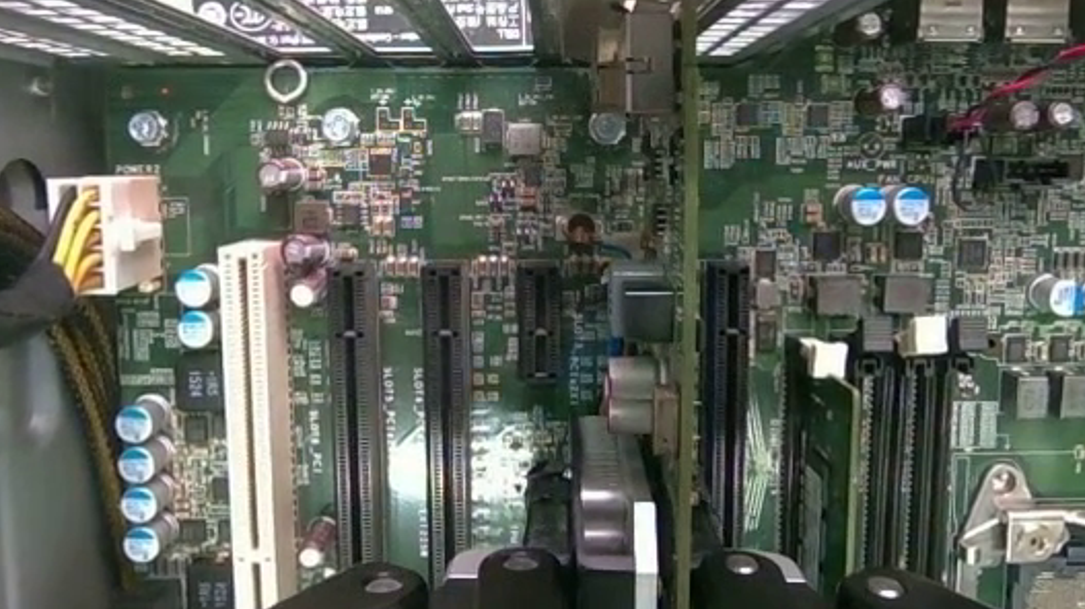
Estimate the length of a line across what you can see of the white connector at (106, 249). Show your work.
True span ≈ 2.3 cm
Endpoints: (103, 178), (108, 295)
Span in pixels = sqrt((108 - 103)^2 + (295 - 178)^2) = 117 px
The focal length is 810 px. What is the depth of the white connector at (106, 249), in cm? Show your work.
Depth = focal length * true span / span in pixels = 810 * 2.3 / 117 = 15.9 cm
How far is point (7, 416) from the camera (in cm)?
15.5
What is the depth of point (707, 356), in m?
0.18
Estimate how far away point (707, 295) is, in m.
0.18
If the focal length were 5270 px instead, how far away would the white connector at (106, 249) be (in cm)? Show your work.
Depth = focal length * true span / span in pixels = 5270 * 2.3 / 117 = 103.6 cm
